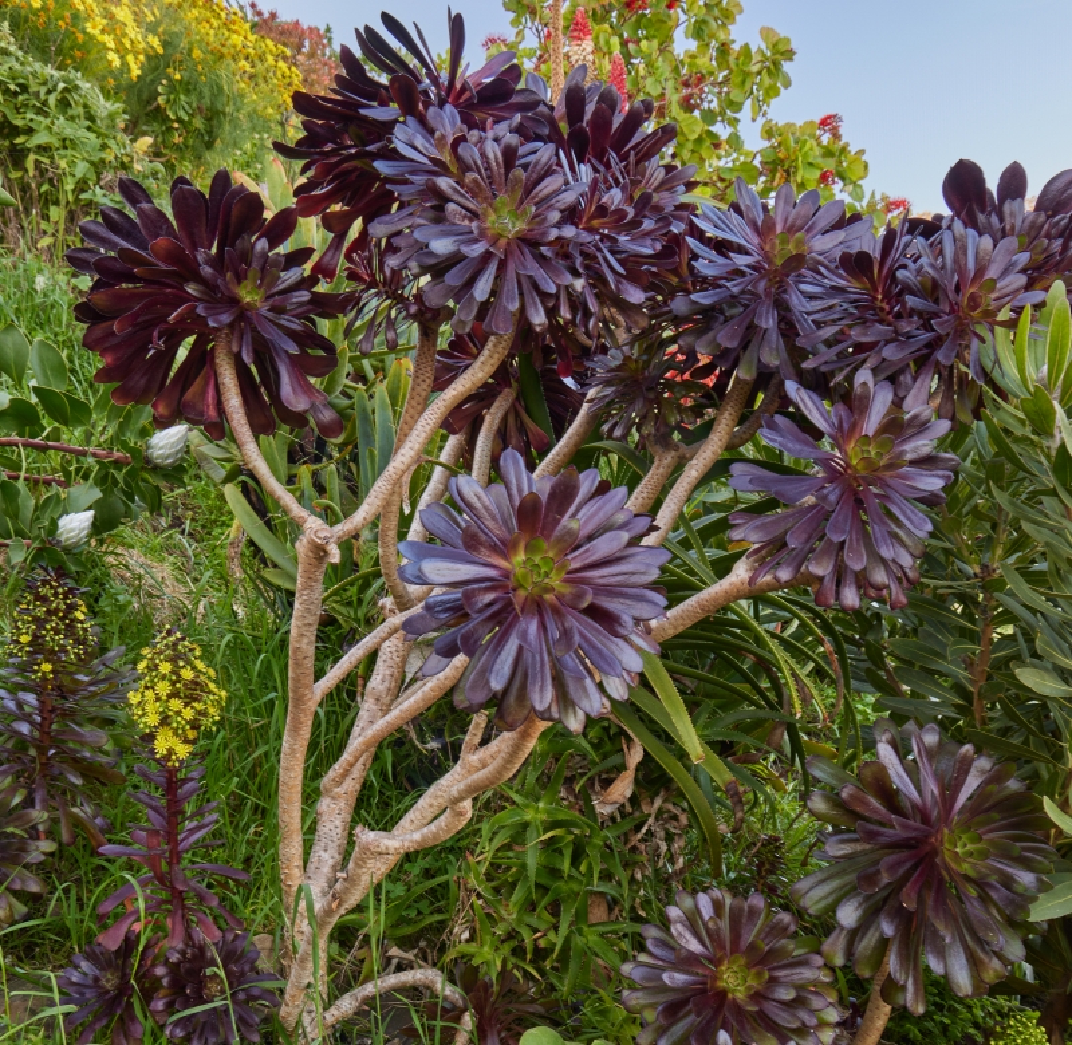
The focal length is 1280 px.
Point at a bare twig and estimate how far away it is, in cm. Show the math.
Position in the image: (426, 432)
Edge pixels: (338, 539), (507, 335)
Size in the image = √((507 - 338)² + (539 - 335)²) = 265 px
Real size ≈ 19.7 cm
Depth = focal length · real size / size in the image = 1280 · 19.7 / 265 = 95.2 cm
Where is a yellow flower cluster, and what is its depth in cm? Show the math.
Position in the image: (174, 697)
Edge pixels: (174, 631), (174, 764)
Size in the image = 764 - 631 = 133 px
Real size ≈ 10.2 cm
Depth = focal length · real size / size in the image = 1280 · 10.2 / 133 = 98.2 cm
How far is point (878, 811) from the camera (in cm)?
89.5
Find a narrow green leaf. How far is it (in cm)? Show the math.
Position in the image: (678, 780)
Edge pixels: (618, 701), (721, 874)
Size in the image = √((721 - 618)² + (874 - 701)²) = 201 px
Real size ≈ 16.0 cm
Depth = focal length · real size / size in the image = 1280 · 16.0 / 201 = 101.9 cm
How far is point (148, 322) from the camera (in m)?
0.917
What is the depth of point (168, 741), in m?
0.966
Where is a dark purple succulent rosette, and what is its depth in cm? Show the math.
Position in the image: (926, 864)
Edge pixels: (910, 722), (923, 1009)
Size in the image = √((923 - 910)² + (1009 - 722)²) = 287 px
Real size ≈ 20.1 cm
Depth = focal length · real size / size in the image = 1280 · 20.1 / 287 = 89.6 cm
